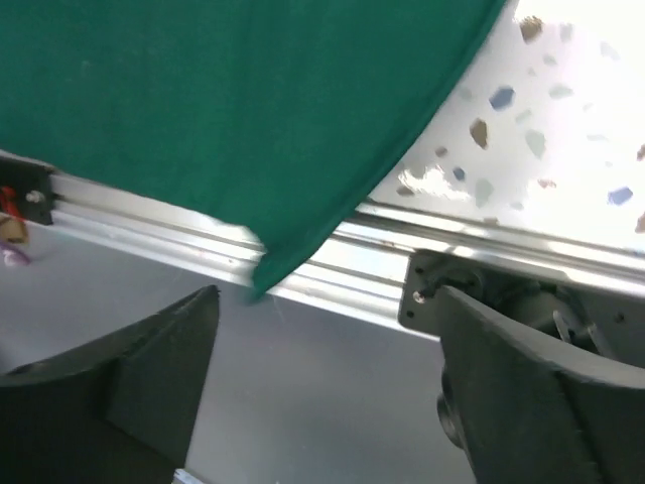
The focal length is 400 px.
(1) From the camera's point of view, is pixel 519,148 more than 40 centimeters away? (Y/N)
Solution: N
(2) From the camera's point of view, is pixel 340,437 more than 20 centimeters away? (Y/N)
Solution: Y
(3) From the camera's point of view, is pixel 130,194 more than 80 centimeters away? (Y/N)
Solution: N
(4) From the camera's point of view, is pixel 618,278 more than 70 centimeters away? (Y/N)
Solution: N
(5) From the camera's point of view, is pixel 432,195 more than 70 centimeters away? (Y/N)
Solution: N
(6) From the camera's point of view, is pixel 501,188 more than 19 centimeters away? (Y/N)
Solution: Y
